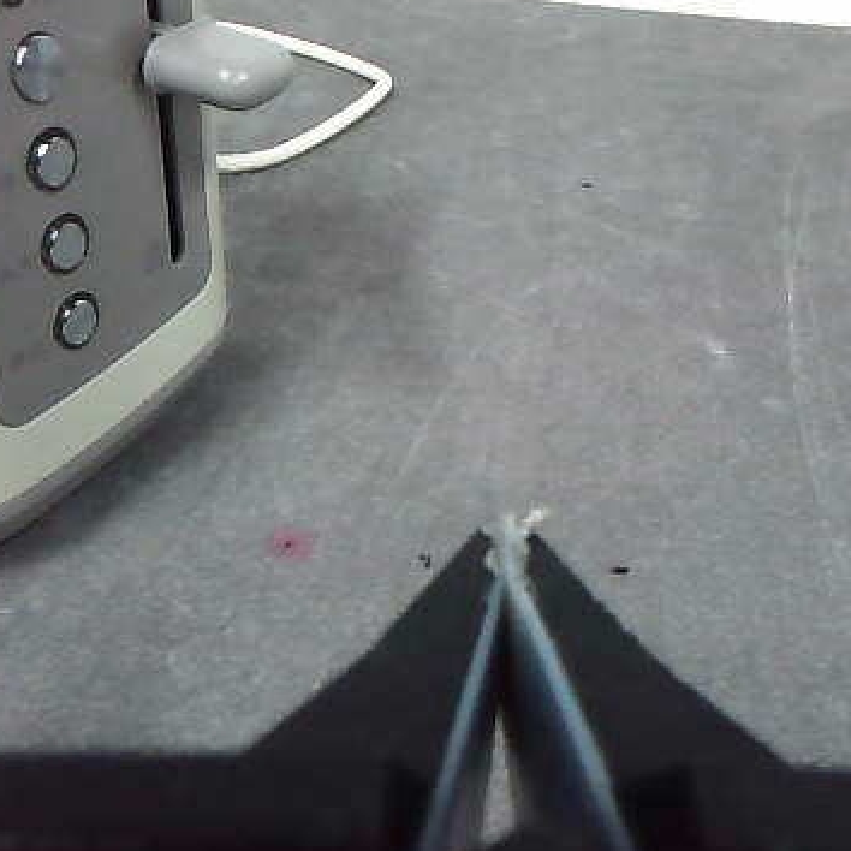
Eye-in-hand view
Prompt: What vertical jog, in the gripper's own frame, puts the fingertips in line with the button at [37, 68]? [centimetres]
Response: 4.4 up

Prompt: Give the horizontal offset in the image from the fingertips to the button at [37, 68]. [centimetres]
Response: 10.1 left

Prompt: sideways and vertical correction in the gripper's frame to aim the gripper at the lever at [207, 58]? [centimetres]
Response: 7.2 left and 4.3 up

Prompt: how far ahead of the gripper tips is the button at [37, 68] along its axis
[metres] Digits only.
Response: 0.117

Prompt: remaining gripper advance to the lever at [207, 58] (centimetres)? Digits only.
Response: 14.2

